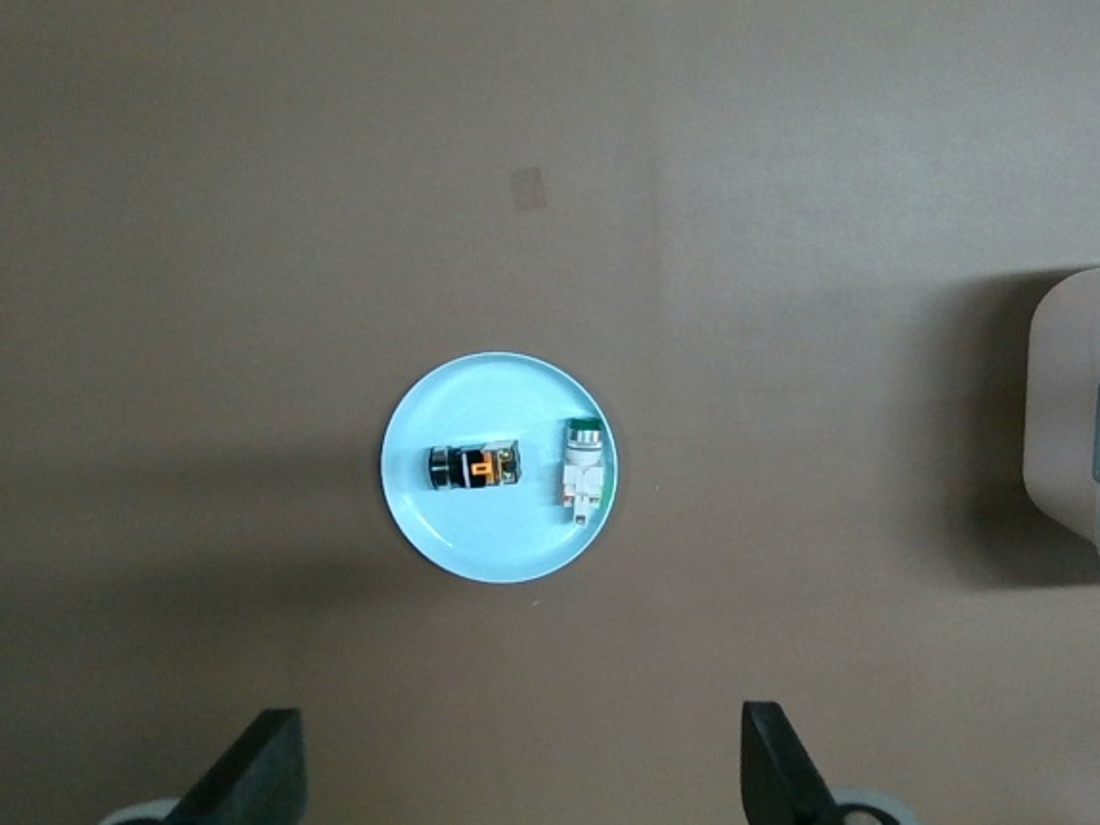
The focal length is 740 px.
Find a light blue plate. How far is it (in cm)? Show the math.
Position in the image: (498, 533)
Edge pixels: (417, 384), (583, 551)
Size in pixels = sqrt((583 - 417)**2 + (551 - 384)**2) = 235 px
Actual size ~ 18.6 cm
Depth = focal length * actual size / size in pixels = 740 * 18.6 / 235 = 58.6 cm
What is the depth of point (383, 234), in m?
0.567
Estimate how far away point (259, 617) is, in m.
0.622
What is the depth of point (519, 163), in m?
0.556
